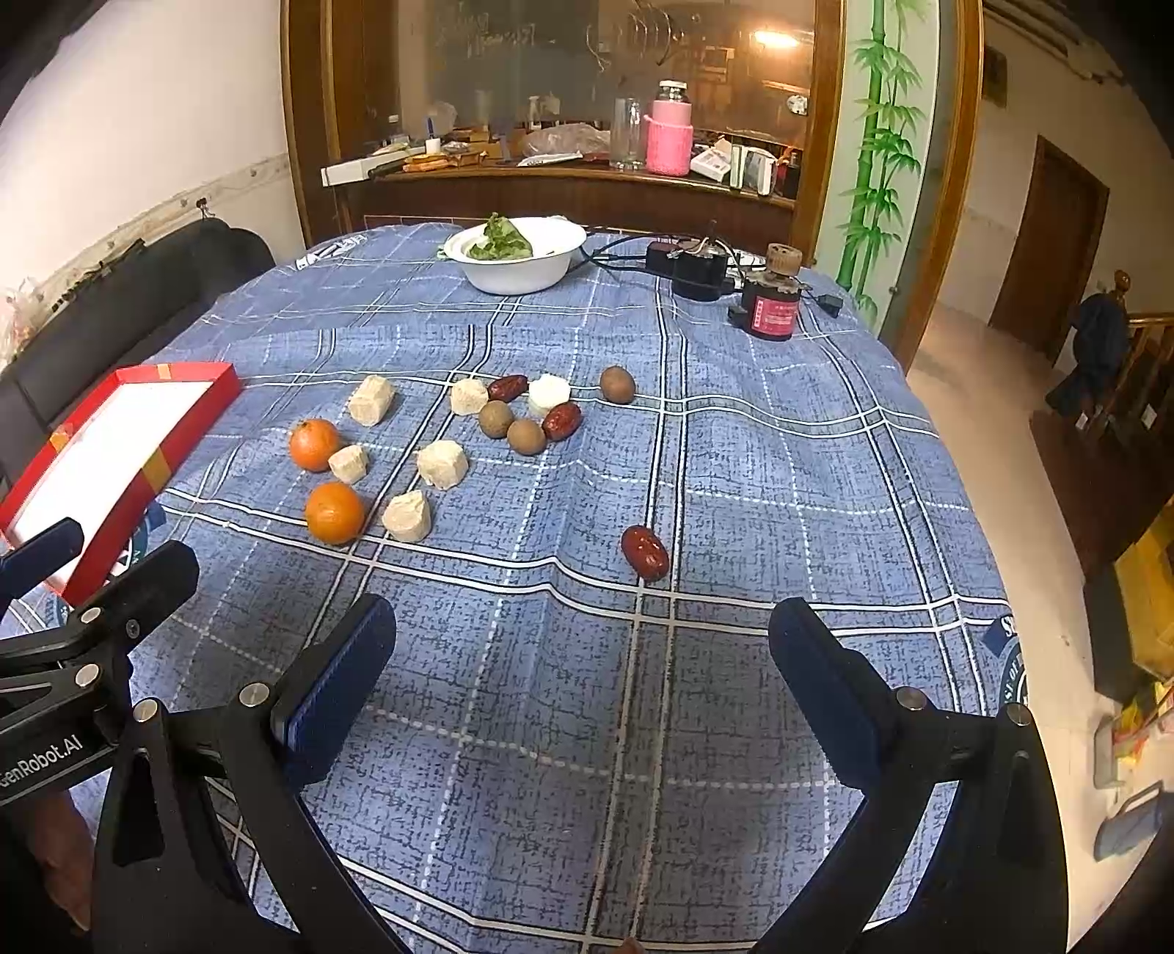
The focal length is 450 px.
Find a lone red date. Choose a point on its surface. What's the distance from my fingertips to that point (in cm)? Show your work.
Where the fingertips would meet: at (584, 603), depth ~ 12.9 cm
Lone red date: at (644, 552), depth ~ 20.4 cm
Forward = object depth - fingertip depth = 20.4 - 12.9 = 7.5 cm
Right of the fingertips ~ 2.8 cm
Down from the fingertips ~ -0.2 cm
Total distance = sqrt(forward**2 + right**2 + down**2) = sqrt(7.5**2 + 2.8**2 + (-0.2)**2) = 8.0 cm
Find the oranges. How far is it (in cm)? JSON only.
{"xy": [334, 512], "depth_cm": 20.4}
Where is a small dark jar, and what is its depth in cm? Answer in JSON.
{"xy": [773, 305], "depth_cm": 36.7}
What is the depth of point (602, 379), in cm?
30.1
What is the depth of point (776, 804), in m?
0.128
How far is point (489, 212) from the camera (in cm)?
81.0
